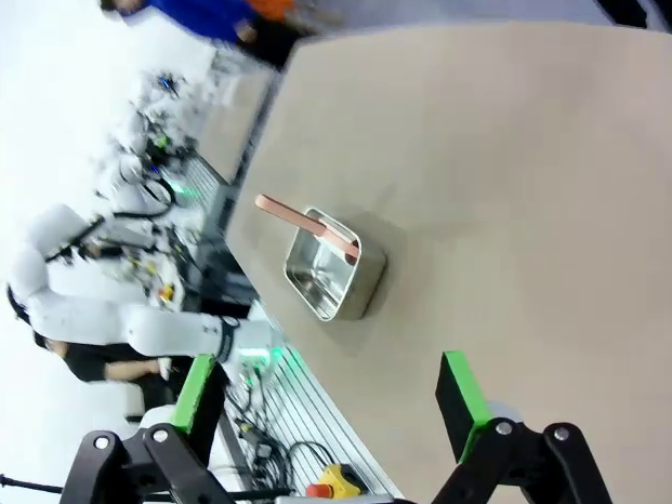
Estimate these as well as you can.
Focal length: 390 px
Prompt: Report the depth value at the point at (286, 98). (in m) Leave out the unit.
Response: 0.973

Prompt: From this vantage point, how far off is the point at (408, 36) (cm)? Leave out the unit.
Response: 60.1

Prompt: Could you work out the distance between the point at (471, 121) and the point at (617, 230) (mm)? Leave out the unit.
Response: 237

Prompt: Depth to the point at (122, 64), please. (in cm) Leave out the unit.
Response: 342.4

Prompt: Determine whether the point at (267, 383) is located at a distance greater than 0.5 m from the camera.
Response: Yes.

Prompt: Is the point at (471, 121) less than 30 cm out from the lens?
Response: No.

